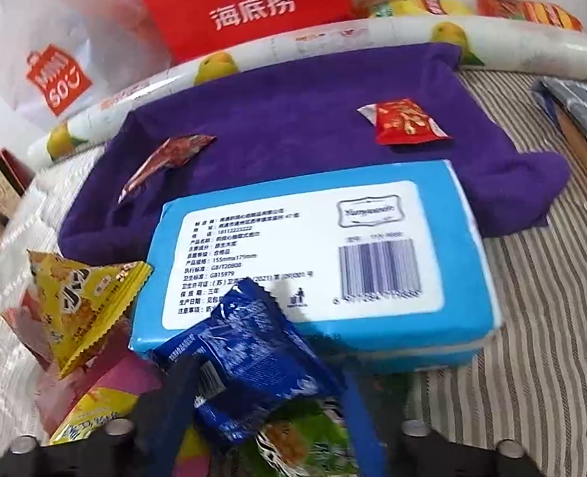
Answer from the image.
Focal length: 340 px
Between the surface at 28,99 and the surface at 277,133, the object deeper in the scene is the surface at 28,99.
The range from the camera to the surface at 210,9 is 314 millimeters.
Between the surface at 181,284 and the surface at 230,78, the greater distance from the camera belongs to the surface at 230,78.
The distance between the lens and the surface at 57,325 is 132 millimeters.
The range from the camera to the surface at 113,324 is 138 millimeters.
